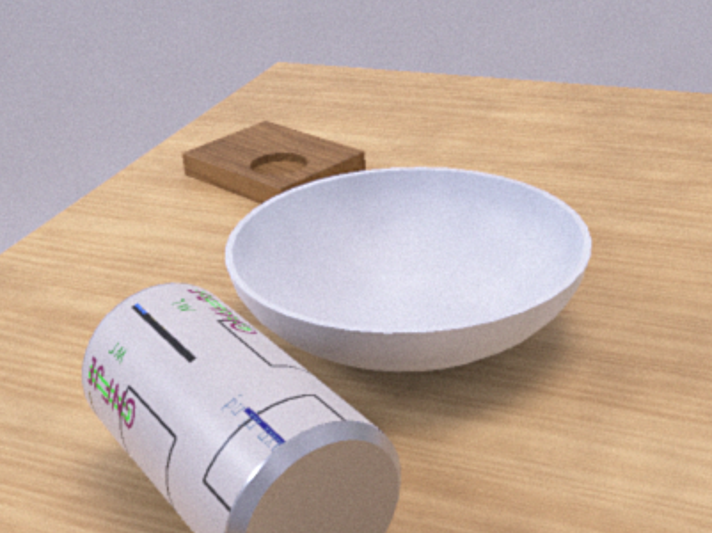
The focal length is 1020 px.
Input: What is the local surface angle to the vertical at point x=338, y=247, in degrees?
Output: 52°
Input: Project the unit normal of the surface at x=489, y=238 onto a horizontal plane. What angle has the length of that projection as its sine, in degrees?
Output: 42°
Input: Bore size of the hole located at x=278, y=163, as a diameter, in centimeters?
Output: 3.5 centimetres
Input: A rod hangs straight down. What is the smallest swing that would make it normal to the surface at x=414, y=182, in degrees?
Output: 77°
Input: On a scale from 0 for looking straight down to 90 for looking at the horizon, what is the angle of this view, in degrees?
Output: 62°
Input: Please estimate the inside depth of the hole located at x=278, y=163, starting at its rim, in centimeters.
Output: 0.6 centimetres
